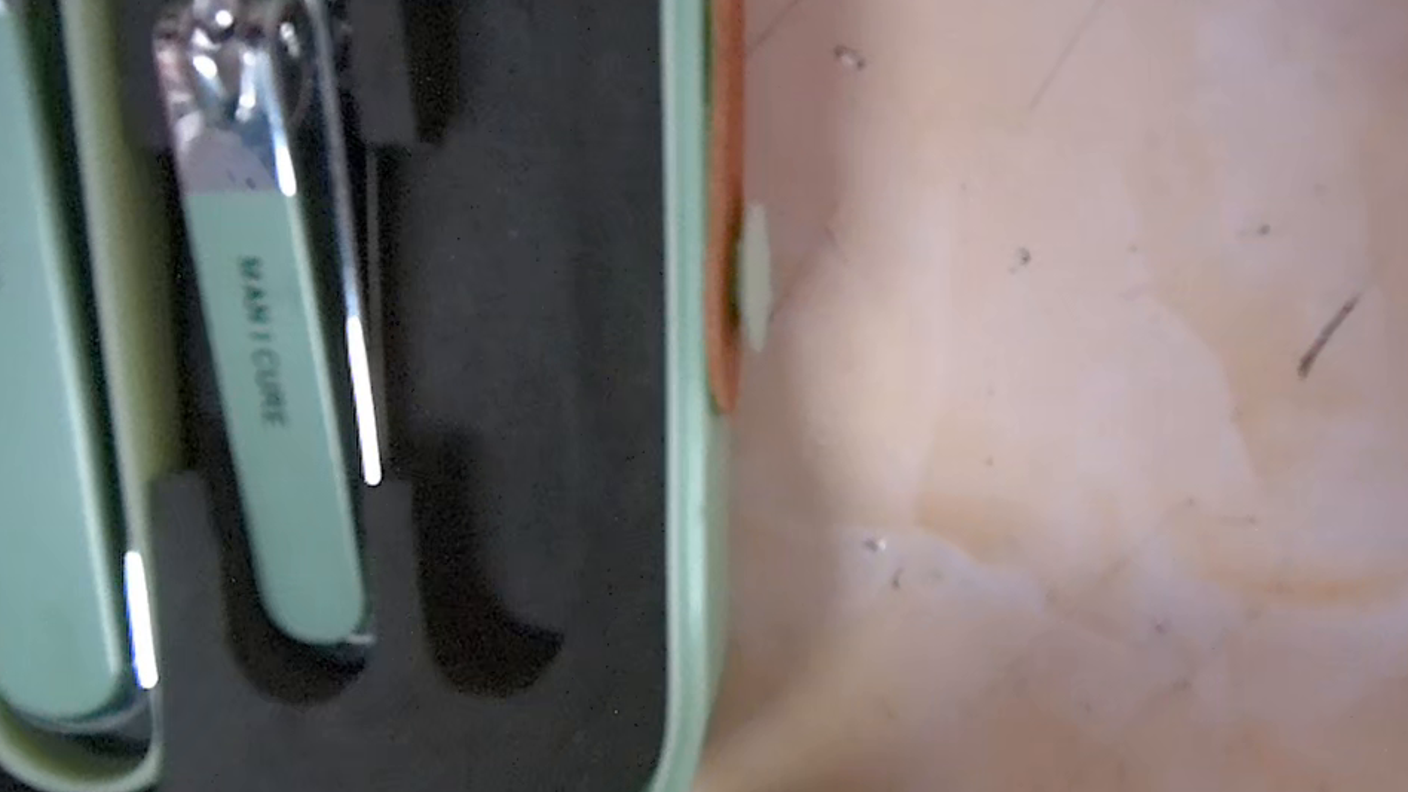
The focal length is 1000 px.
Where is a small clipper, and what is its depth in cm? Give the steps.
Pixel: (251, 40)
Opposite edges: (194, 268), (361, 245)
Apparent size = sqrt((361 - 194)^2 + (268 - 245)^2) = 169 px
True size ≈ 1.4 cm
Depth = focal length * true size / apparent size = 1000 * 1.4 / 169 = 8.3 cm
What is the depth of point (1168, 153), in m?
0.09
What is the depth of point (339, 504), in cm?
8.7
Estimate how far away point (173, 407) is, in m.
0.09
